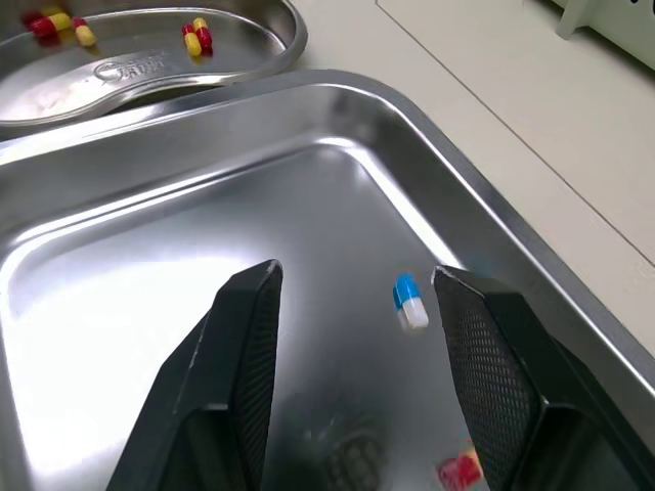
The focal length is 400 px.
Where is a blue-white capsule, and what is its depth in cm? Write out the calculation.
Position in the image: (412, 316)
Edge pixels: (399, 276), (417, 329)
Apparent size = sqrt((417 - 399)**2 + (329 - 276)**2) = 56 px
Actual size ~ 2.2 cm
Distance from the camera = focal length * actual size / apparent size = 400 * 2.2 / 56 = 15.7 cm
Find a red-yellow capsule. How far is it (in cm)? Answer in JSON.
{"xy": [194, 48], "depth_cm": 21.9}
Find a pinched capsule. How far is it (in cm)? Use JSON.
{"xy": [46, 26], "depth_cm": 21.6}
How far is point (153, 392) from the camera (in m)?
0.063
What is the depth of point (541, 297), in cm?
14.4
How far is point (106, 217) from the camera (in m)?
0.158
